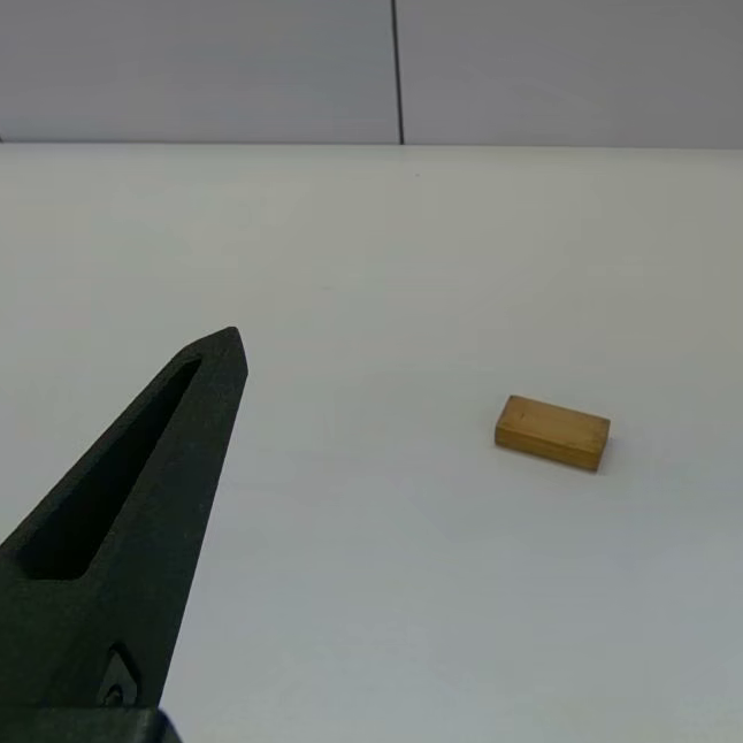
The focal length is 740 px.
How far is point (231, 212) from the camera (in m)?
0.580
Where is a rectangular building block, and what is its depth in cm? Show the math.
Pixel: (548, 430)
Edges: (499, 418), (604, 446)
Apparent size = sqrt((604 - 499)**2 + (446 - 418)**2) = 109 px
Real size ~ 5.5 cm
Distance = focal length * real size / apparent size = 740 * 5.5 / 109 = 37.3 cm
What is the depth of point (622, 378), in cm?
42.7
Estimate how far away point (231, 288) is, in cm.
50.4
